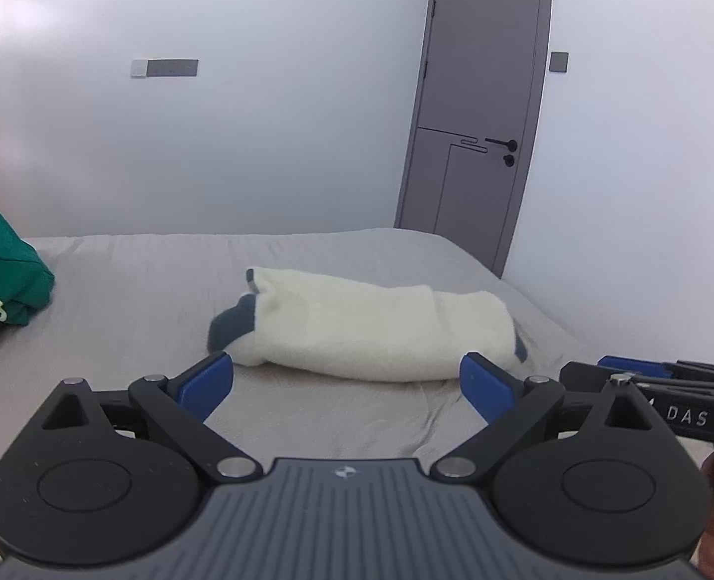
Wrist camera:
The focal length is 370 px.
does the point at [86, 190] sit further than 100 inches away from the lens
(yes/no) No.
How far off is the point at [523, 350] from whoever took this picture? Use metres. About 0.622 metres.
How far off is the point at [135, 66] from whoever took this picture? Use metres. About 1.214 metres.
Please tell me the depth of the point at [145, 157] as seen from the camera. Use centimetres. About 142.3 centimetres.
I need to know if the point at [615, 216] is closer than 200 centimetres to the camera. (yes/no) Yes.
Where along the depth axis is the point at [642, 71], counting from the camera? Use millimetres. About 824 millimetres.
